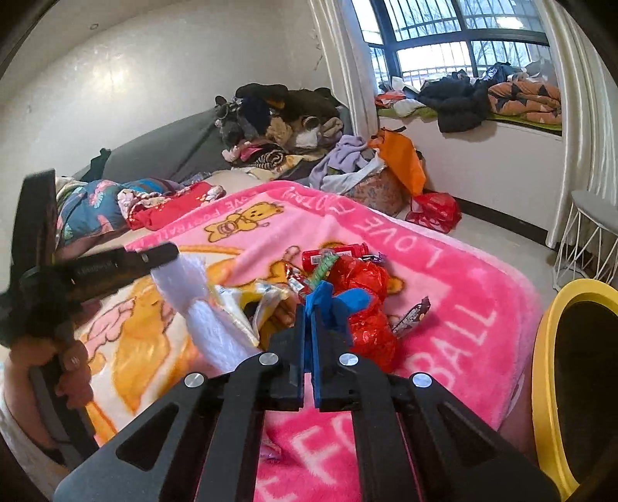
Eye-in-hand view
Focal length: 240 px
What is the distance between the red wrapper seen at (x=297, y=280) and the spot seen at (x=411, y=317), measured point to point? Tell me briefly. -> Roughly 14.6 cm.
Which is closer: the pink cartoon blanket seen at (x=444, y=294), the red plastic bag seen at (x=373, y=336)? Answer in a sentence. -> The red plastic bag is closer.
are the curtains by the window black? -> No, they're white or cream.
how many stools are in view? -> There is one stool, partly in view.
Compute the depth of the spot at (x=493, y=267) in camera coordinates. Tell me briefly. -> 25.0 cm from the camera.
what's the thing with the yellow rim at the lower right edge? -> It's a round bin or basket with a dark inside.
